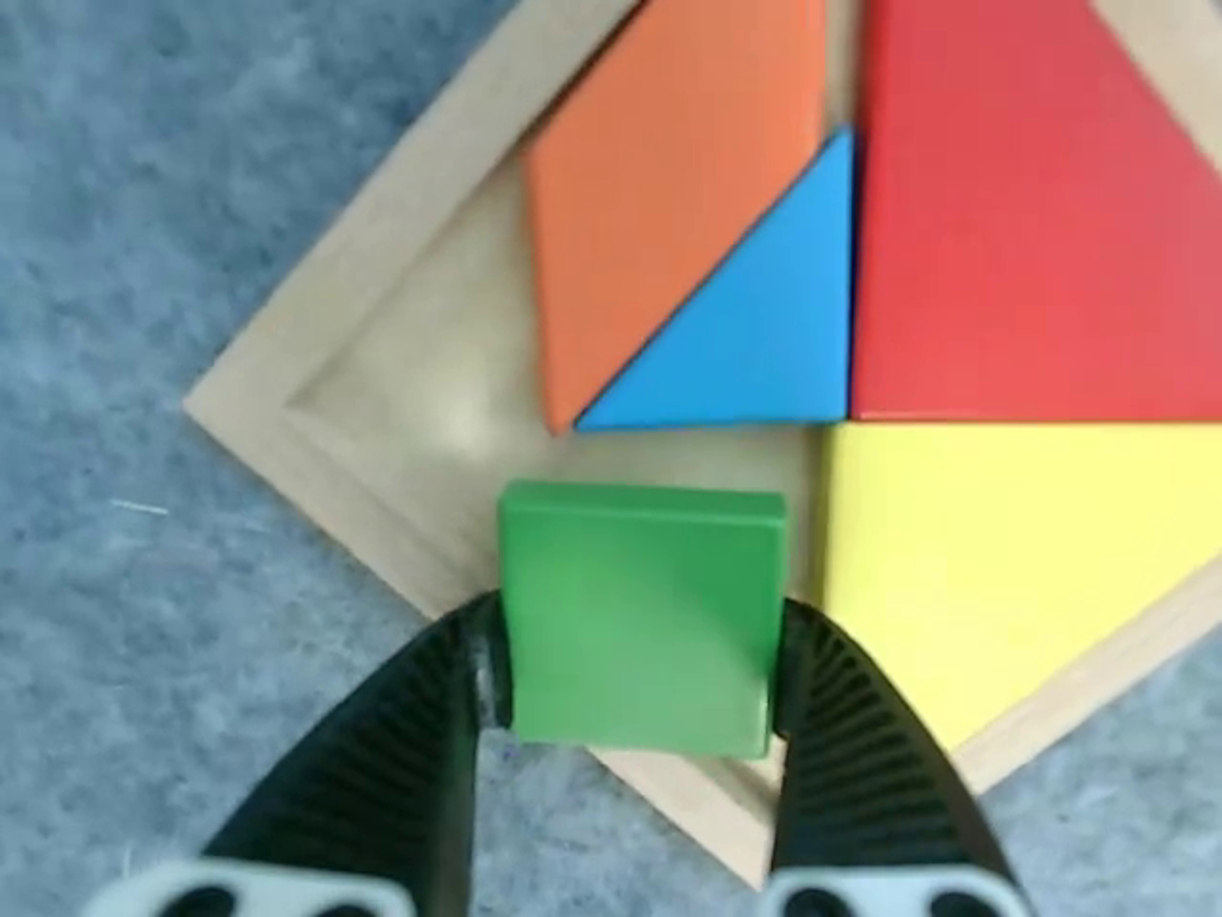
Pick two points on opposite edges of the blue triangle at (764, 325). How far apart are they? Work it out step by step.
True size ≈ 2.4 cm
Edges: (710, 276), (848, 400)
Size in pixels = √((848 - 710)² + (400 - 276)²) = 186 px
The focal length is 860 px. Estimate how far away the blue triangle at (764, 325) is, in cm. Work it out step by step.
Distance = focal length × true size / size in pixels = 860 × 2.4 / 186 = 11.1 cm
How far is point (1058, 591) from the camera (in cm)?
11.8
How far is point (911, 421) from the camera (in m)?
0.109
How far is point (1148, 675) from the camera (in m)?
0.132
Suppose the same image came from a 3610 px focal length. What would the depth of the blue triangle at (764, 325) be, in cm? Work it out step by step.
Distance = focal length × true size / size in pixels = 3610 × 2.4 / 186 = 46.6 cm
